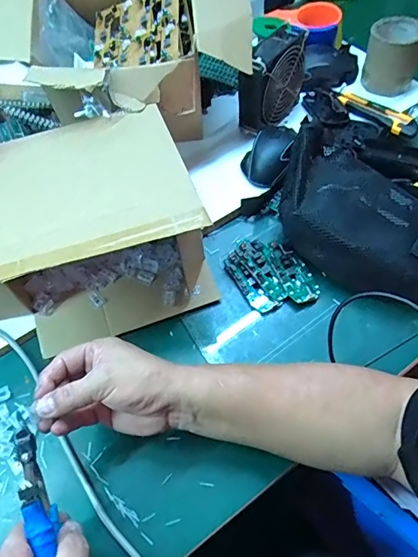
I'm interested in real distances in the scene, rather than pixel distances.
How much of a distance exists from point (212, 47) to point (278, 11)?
309 mm

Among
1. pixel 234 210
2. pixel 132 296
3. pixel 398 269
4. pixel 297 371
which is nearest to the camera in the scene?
pixel 297 371

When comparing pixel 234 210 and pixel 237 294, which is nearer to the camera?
pixel 237 294

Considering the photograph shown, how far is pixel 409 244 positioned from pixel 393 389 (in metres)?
0.186

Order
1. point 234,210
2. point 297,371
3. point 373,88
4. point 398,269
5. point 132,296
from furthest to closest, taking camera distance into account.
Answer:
point 373,88 → point 234,210 → point 132,296 → point 398,269 → point 297,371

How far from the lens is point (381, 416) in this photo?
393mm

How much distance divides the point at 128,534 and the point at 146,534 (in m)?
0.017

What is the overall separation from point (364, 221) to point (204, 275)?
0.205 meters

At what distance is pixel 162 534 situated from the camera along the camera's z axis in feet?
1.364

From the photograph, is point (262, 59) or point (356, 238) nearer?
point (356, 238)

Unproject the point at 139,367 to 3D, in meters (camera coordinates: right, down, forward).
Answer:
(-0.063, 0.080, 0.389)

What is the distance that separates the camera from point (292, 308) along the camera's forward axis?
0.528m

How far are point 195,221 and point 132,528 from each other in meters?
0.304

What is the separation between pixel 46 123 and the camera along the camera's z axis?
0.666 metres

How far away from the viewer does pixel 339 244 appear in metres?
0.505

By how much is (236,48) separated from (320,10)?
0.930ft

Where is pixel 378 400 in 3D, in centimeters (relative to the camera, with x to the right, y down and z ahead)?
(15.6, 11.2, 39.7)

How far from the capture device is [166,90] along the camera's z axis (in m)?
0.552

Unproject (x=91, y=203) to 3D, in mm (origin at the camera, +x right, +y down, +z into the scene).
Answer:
(-123, -79, 450)

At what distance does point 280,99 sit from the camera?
656 mm

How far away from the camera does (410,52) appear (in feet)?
2.215

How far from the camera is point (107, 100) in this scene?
1.713ft

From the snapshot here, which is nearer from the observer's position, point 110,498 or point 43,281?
point 110,498
